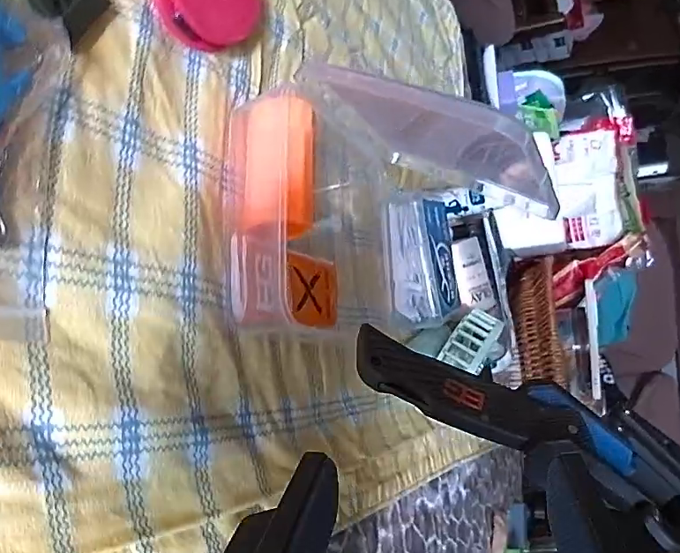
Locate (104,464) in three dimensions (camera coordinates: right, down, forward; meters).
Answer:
(-0.069, 0.050, 0.137)

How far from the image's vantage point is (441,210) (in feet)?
1.245

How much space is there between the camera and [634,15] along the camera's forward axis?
214.9cm

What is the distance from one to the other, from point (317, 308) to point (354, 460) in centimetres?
8.3

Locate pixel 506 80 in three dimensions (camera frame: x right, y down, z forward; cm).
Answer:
(25.5, -32.0, 80.6)

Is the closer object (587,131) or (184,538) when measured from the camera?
(184,538)

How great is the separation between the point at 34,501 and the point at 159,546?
4.8 centimetres

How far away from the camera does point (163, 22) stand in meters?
0.184

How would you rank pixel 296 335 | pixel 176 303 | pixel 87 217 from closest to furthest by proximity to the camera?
pixel 87 217 < pixel 176 303 < pixel 296 335

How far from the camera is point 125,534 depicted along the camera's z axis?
136mm

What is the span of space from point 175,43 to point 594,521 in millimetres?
205

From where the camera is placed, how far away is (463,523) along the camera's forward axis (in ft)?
1.366

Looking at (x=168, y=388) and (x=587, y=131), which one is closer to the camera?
(x=168, y=388)

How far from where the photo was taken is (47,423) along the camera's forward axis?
0.124 meters

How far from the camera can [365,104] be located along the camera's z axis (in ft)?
0.702

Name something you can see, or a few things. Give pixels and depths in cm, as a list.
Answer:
- knife (447,386): 15.6 cm

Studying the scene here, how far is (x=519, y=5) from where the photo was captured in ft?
4.838

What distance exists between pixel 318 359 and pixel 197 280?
0.089 metres
